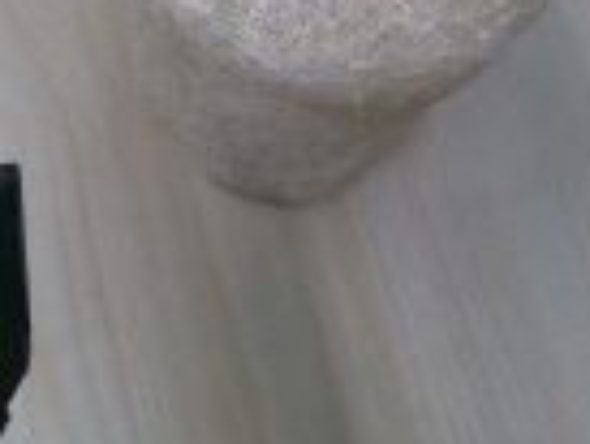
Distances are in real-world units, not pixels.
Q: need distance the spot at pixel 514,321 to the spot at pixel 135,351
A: 74 mm
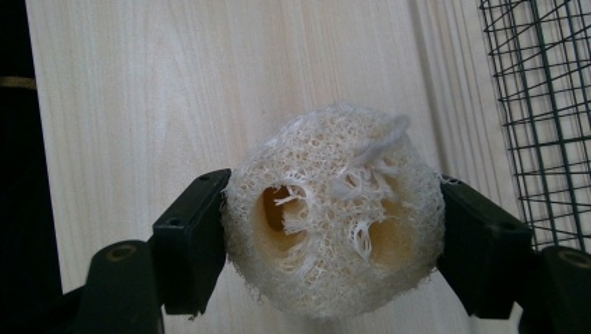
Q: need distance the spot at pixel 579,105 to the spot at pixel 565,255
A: 139 mm
